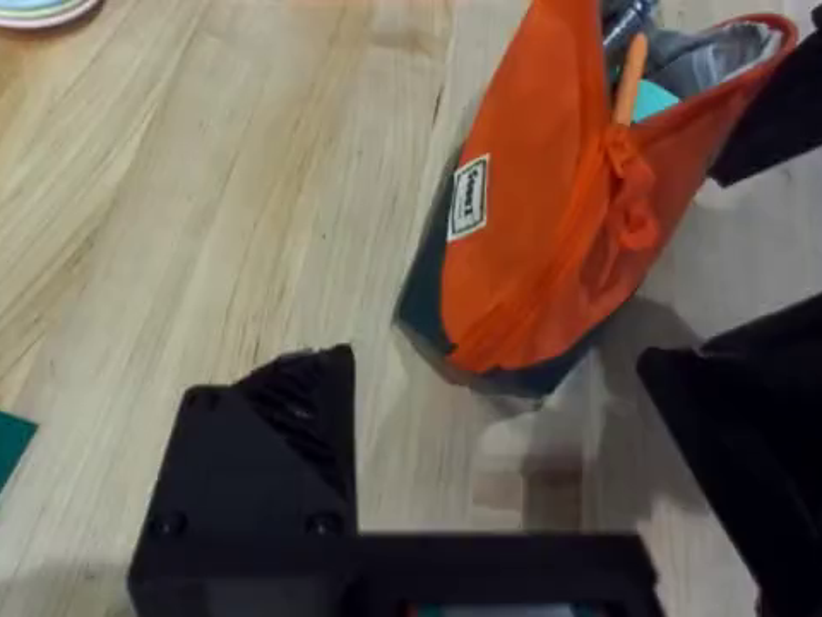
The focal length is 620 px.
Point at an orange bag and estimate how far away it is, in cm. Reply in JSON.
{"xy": [574, 185], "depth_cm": 21.4}
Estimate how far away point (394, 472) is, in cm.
25.1
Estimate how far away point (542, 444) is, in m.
0.266
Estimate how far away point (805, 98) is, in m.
0.213
